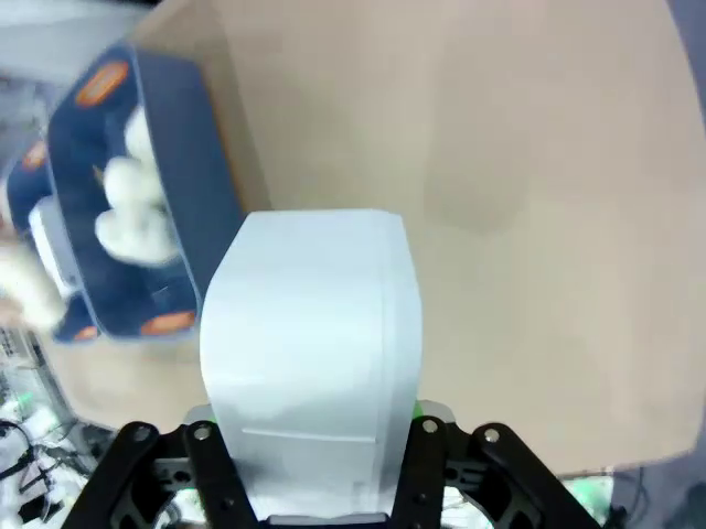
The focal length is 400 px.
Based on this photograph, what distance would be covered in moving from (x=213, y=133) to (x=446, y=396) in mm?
326

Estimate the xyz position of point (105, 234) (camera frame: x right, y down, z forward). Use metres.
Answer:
(-0.257, -0.039, 0.356)

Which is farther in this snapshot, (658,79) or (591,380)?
(591,380)

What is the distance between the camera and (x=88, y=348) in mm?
618

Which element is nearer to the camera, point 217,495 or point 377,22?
point 217,495

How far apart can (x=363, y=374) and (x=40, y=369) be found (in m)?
1.985

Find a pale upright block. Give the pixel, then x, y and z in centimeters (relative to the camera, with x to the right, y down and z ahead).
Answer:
(314,353), at (-0.7, 1.6, 7.5)

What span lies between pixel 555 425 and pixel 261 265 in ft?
1.092

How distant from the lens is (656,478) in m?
1.036

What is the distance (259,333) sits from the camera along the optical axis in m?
0.076

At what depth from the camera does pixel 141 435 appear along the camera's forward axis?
9.0 cm

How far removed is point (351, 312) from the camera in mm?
76

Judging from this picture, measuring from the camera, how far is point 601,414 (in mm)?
289

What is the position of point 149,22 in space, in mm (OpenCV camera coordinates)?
(-235, -287, 351)

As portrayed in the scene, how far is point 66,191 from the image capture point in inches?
14.48

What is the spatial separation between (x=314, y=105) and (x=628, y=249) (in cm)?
27.6

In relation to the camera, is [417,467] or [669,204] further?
[669,204]

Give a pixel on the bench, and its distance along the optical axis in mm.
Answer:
[530,164], 263 mm

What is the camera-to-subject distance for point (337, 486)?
3.63 inches
